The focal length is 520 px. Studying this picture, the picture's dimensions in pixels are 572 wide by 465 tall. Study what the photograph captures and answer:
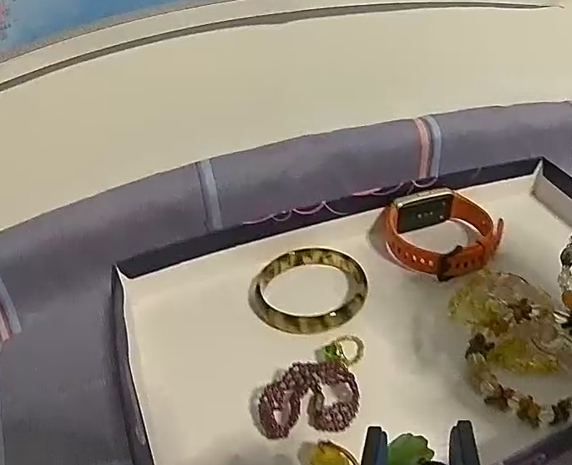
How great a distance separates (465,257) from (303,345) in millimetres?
105

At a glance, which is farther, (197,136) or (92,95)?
(197,136)

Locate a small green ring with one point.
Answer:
(409,455)

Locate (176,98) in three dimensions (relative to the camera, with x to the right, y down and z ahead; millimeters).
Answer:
(-77, -91, 335)

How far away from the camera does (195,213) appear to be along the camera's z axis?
35.0 centimetres

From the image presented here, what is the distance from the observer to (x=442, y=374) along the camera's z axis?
0.229 meters

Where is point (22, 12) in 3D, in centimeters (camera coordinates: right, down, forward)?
(-17.1, -14.0, 26.9)

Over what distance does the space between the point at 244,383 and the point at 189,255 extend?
0.291 ft

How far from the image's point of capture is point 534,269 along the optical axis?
283mm

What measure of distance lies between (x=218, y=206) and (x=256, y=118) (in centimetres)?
6.7

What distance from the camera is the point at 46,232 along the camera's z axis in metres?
0.326

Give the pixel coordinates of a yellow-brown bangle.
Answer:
[307, 290]

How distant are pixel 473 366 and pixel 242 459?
0.116 m

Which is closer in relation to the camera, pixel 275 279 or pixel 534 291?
pixel 534 291

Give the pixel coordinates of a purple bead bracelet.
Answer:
(307, 397)

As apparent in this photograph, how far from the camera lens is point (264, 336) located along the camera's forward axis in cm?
26.2

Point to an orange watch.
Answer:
(441, 238)

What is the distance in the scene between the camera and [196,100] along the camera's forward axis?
0.340 metres

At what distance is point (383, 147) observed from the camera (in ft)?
1.235

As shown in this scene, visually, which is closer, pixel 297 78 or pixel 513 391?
pixel 513 391

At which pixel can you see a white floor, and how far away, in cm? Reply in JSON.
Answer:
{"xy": [179, 322], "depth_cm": 27.7}

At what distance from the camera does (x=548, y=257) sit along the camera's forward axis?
290mm
